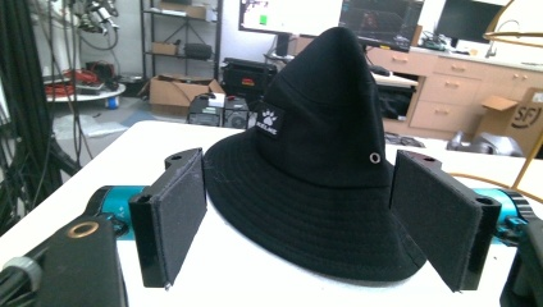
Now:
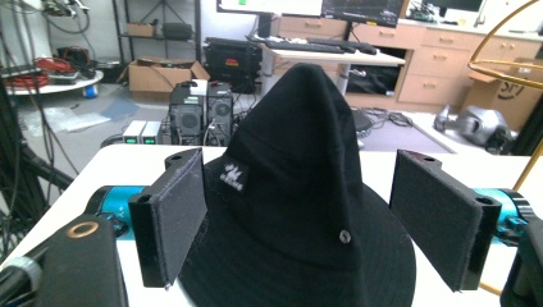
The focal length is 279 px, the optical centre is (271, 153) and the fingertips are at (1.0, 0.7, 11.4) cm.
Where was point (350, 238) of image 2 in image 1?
[379, 160]
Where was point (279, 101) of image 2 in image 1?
[314, 56]
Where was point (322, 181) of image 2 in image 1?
[353, 118]
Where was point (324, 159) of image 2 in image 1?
[355, 106]
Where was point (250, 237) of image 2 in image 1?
[282, 174]
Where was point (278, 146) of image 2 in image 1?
[312, 94]
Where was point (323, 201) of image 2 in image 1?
[353, 134]
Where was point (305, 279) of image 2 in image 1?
[336, 200]
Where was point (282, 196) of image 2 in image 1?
[314, 136]
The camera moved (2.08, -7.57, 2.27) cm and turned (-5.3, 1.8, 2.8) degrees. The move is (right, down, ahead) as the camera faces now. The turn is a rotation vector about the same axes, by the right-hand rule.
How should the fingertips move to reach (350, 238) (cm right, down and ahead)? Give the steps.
Same point in image 1: (379, 160)
Lens distortion: small
Without the rotation = (379, 160) rotated by (5.3, -1.8, -2.8) degrees = (369, 129)
Shift in y = 129 - 238 = -109 px
Pixels from centre = 129 - 153 = -24 px
Depth = (focal length * move down - pixels from centre * move ahead) / shift = (279 * (-7.57) - (-24) * 2.27) / (-109) = (-2112.03 - (-54.48)) / (-109) = -2057.55 / (-109) = 18.9 cm
Right of the camera = (x - centre x) * depth / focal length = (350 - 271) * 18.9 / 279 = 5.4 cm
Down from the camera = (y - centre y) * depth / focal length = (238 - 153) * 18.9 / 279 = 5.8 cm
Offset = (right, down, depth) - fingertips = (5.4, 5.8, 18.9) - (1.0, 0.7, 11.4) = (4.4, 5.1, 7.5) cm
Is that point where the fingertips would close? no
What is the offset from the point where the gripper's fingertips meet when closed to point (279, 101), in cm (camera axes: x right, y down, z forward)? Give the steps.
Same point in image 1: (314, 56)
Lens distortion: small
Without the rotation = (314, 56) rotated by (5.3, -1.8, -2.8) degrees = (301, 25)
Shift in y = 25 - 101 = -76 px
Pixels from centre = 25 - 153 = -128 px
Depth = (focal length * move down - pixels from centre * move ahead) / shift = (279 * (-7.57) - (-128) * 2.27) / (-76) = (-2112.03 - (-290.56)) / (-76) = -1821.47 / (-76) = 24.0 cm
Right of the camera = (x - centre x) * depth / focal length = (279 - 271) * 24.0 / 279 = 0.7 cm
Down from the camera = (y - centre y) * depth / focal length = (101 - 153) * 24.0 / 279 = -4.5 cm
Offset = (right, down, depth) - fingertips = (0.7, -4.5, 24.0) - (1.0, 0.7, 11.4) = (-0.3, -5.2, 12.6) cm
Is that point where the fingertips would close? no
